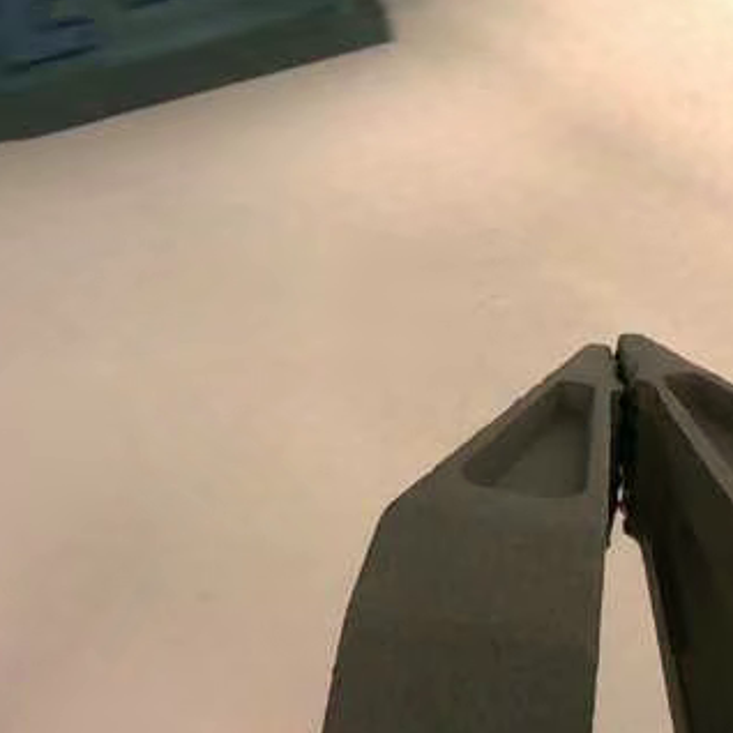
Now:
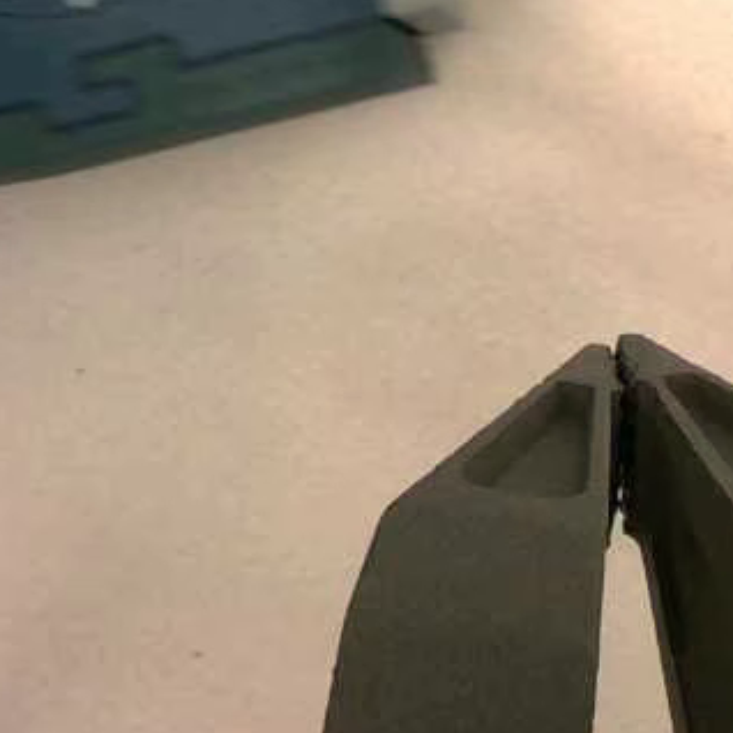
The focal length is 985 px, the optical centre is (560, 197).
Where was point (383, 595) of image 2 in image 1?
on the gripper
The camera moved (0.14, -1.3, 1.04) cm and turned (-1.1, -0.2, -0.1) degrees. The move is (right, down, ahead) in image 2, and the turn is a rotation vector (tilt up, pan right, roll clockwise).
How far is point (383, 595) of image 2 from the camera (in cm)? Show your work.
Match in image 1: it moves with the camera, so can't triangulate
Depth ≈ 7.2 cm
